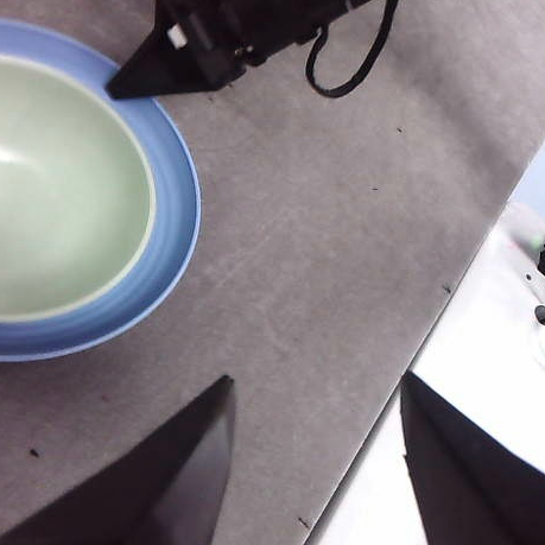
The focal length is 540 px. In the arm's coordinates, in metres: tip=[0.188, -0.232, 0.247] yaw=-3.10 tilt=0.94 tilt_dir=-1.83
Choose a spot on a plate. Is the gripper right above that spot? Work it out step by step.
Plate: at (177, 213)
Spot straight below the gripper: (172, 501)
Error right in the image ≈ -0.027 m
Error up in the image ≈ 0.155 m
Image right, in the arm's axes = (cos(yaw), sin(yaw)) = (cos(-3.10), sin(-3.10)) = (-0.999, -0.042)
Image up, in the arm's axes = (-sin(yaw), cos(yaw)) = (0.042, -0.999)
Move = error right * image right + error up * image up = -0.027 * (-0.999, -0.042) + 0.155 * (0.042, -0.999) = (0.033, -0.154) m
Goal = tip + move = (0.188, -0.232) + (0.033, -0.154) = (0.221, -0.386) m
Distance to move = sqrt(0.033^2 + (-0.154)^2) = 0.157 m
Lined up (within 0.02 m)? 0.157 >= 0.02, so no
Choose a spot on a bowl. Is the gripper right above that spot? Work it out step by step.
Bowl: at (27, 189)
Spot straight below the gripper: (172, 501)
Error right in the image ≈ -0.111 m
Error up in the image ≈ 0.158 m
Image right, in the arm's axes = (cos(yaw), sin(yaw)) = (cos(-3.10), sin(-3.10)) = (-0.999, -0.042)
Image up, in the arm's axes = (-sin(yaw), cos(yaw)) = (0.042, -0.999)
Move = error right * image right + error up * image up = -0.111 * (-0.999, -0.042) + 0.158 * (0.042, -0.999) = (0.118, -0.153) m
Goal = tip + move = (0.188, -0.232) + (0.118, -0.153) = (0.306, -0.385) m
Distance to move = sqrt(0.118^2 + (-0.153)^2) = 0.193 m
Lined up (within 0.02 m)? 0.193 >= 0.02, so no
